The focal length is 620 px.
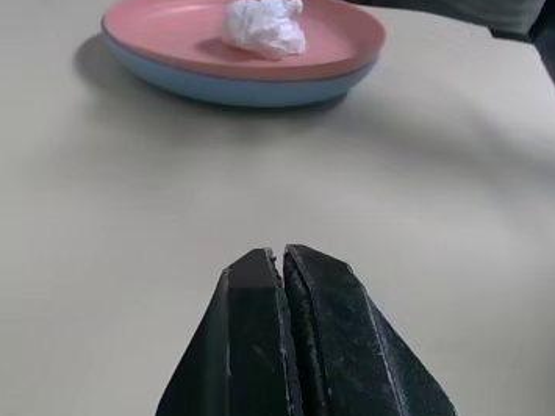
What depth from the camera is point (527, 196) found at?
33.9cm

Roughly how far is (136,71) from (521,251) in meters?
0.236

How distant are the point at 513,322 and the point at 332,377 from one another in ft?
0.683

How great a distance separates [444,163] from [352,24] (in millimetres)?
153

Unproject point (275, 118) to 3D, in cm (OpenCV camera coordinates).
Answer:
(-0.1, -5.4, 37.0)

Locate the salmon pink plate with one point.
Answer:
[189,17]

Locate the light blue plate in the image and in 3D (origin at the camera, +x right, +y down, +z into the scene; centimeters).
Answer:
(238, 88), at (-2.3, -6.9, 35.7)

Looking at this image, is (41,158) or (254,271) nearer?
(254,271)

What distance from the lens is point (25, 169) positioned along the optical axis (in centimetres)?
28.9

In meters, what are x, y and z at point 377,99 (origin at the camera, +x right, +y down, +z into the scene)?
(0.065, -0.072, 0.412)

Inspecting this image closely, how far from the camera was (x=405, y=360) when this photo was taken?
0.235ft

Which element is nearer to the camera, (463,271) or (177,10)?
(463,271)

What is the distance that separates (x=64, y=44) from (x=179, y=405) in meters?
0.409

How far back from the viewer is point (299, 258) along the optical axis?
8.5 cm

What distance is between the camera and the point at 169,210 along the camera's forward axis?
0.278 meters

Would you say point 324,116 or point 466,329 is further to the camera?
point 324,116

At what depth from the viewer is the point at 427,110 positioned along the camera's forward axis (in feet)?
1.349

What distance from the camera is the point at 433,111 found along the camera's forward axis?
0.410 m

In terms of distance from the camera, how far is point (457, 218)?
31.0cm
